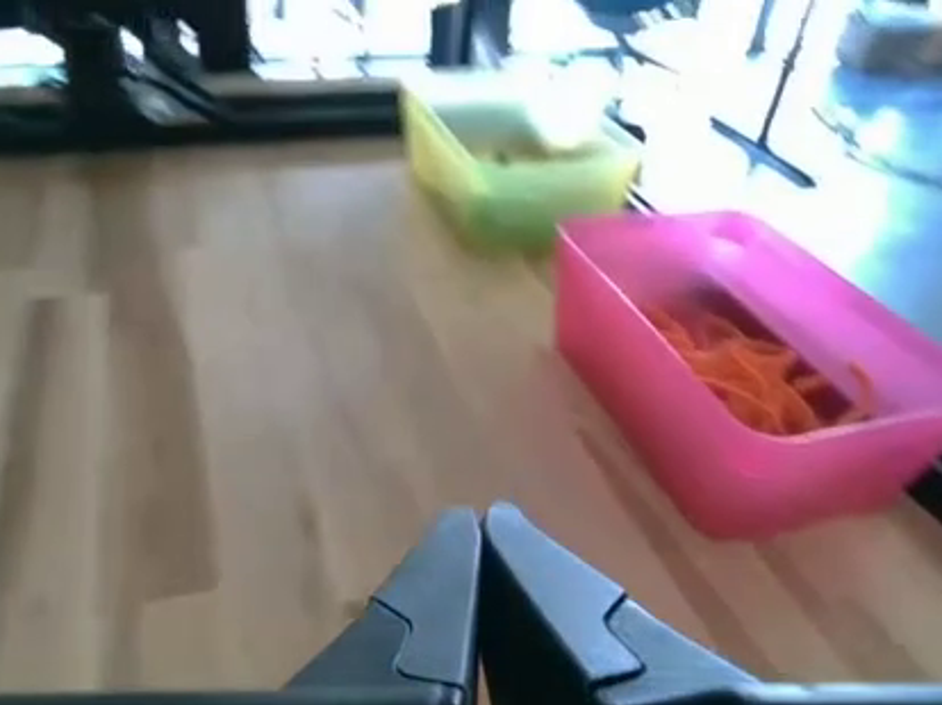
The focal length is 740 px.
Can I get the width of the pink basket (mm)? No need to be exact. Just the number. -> 192
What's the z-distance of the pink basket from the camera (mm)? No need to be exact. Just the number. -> 287
